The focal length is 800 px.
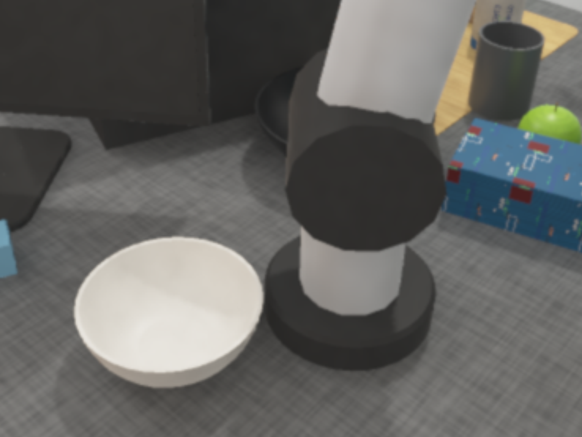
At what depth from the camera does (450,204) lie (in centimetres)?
79.7

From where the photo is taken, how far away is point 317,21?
2.954ft

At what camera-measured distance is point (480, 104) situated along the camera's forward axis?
0.939m

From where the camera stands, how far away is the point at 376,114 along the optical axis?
52.3 cm

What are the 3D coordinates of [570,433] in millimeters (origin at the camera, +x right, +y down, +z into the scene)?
(207, 158, 608)

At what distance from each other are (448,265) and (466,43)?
17.90 inches

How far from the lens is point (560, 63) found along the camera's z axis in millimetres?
1053

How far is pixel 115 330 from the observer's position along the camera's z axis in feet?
2.166

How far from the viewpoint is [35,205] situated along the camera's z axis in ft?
2.586

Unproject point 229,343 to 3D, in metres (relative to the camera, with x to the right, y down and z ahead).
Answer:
(-0.049, 0.099, 0.654)

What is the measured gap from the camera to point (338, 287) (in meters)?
0.632

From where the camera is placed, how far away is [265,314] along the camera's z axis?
0.687m

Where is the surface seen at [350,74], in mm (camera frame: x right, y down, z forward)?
(39, -94, 522)
